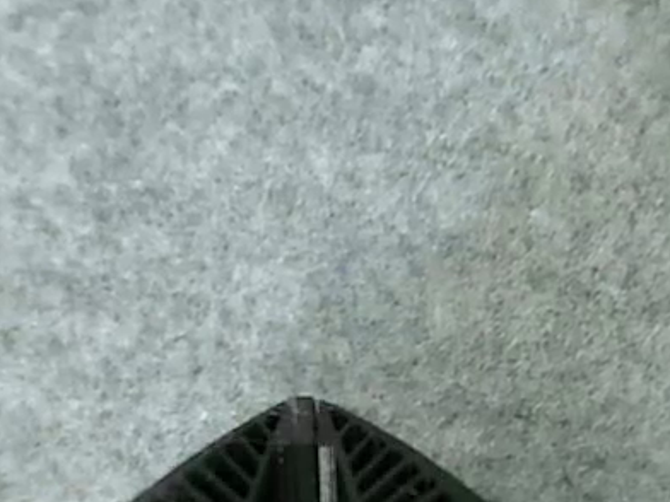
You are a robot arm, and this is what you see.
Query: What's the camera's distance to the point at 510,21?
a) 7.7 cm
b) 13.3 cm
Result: b
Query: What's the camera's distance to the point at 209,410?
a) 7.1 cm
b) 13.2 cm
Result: b
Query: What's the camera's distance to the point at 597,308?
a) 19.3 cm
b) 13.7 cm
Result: b
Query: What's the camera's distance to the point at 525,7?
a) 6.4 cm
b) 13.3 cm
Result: b
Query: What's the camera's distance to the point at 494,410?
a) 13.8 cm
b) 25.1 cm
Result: a
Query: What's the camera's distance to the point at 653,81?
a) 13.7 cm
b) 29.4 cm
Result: a
